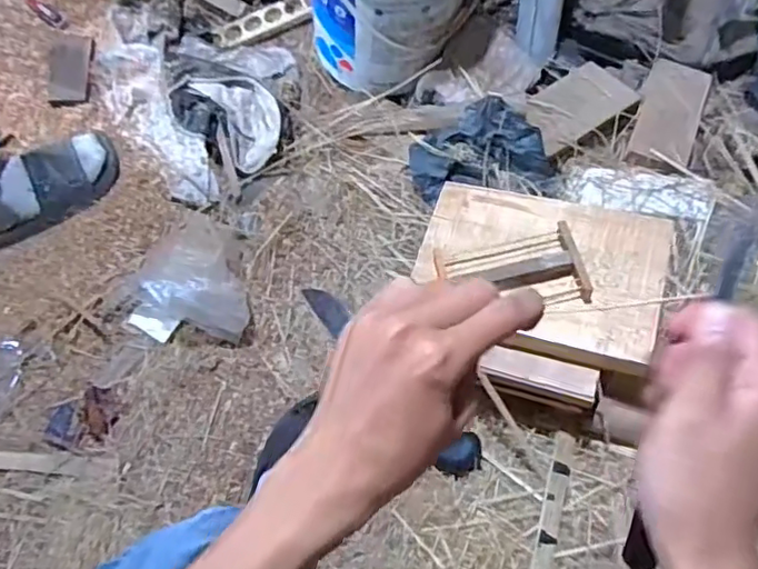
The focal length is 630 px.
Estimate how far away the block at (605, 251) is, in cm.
77.6
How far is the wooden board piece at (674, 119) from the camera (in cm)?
110.5
